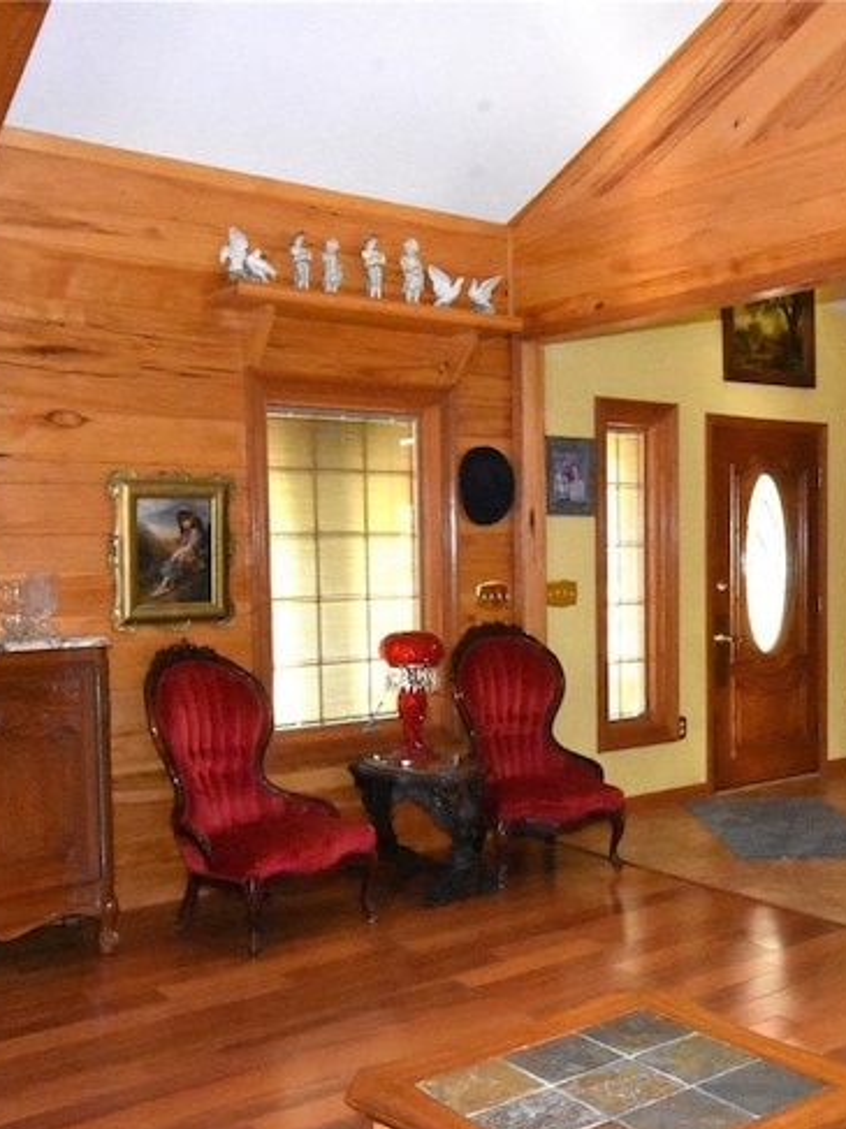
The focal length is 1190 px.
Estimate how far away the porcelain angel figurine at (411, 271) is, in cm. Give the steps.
Endpoints: (410, 238), (415, 303)
Real size ≈ 29.1 cm
Size in pixels = sqrt((415 - 410)^2 + (303 - 238)^2) = 65 px
Depth = focal length * real size / size in pixels = 1190 * 29.1 / 65 = 532.8 cm
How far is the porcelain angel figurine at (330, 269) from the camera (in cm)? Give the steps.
Endpoints: (331, 238), (332, 294)
Real size ≈ 23.4 cm
Size in pixels = sqrt((332 - 331)^2 + (294 - 238)^2) = 56 px
Depth = focal length * real size / size in pixels = 1190 * 23.4 / 56 = 497.2 cm
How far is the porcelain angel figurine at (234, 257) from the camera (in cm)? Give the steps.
Endpoints: (236, 227), (236, 281)
Real size ≈ 21.3 cm
Size in pixels = 281 - 227 = 54 px
Depth = focal length * real size / size in pixels = 1190 * 21.3 / 54 = 469.4 cm
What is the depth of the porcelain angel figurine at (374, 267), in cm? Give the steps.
Endpoints: (370, 235), (379, 299)
Real size ≈ 27.7 cm
Size in pixels = sqrt((379 - 370)^2 + (299 - 235)^2) = 65 px
Depth = focal length * real size / size in pixels = 1190 * 27.7 / 65 = 507.1 cm
